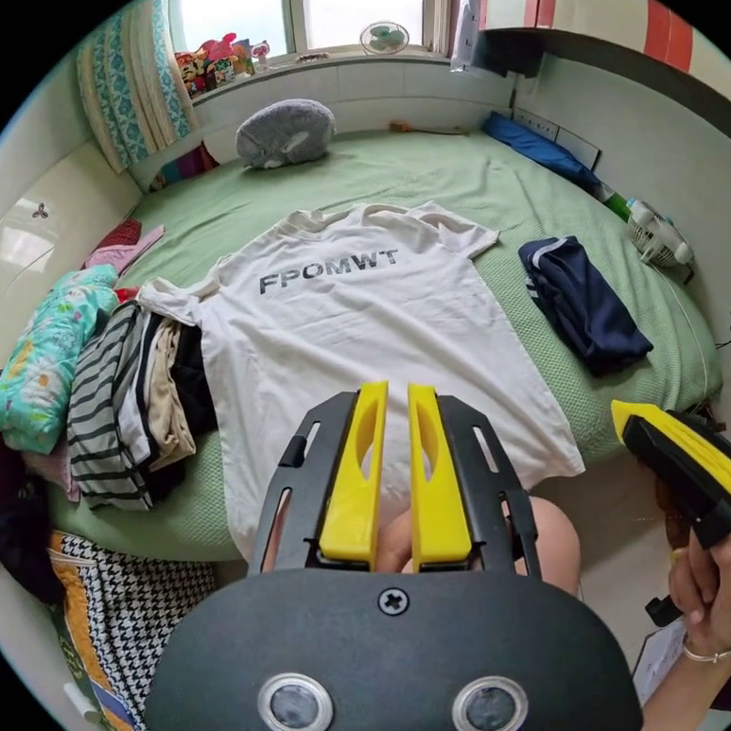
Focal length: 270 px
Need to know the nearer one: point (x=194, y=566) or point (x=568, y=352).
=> point (x=568, y=352)
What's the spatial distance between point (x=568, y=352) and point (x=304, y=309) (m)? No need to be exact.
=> 0.47 meters
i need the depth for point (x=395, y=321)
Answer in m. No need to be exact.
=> 0.43 meters
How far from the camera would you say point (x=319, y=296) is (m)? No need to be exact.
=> 0.48 meters
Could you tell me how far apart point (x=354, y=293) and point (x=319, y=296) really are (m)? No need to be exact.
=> 0.06 meters
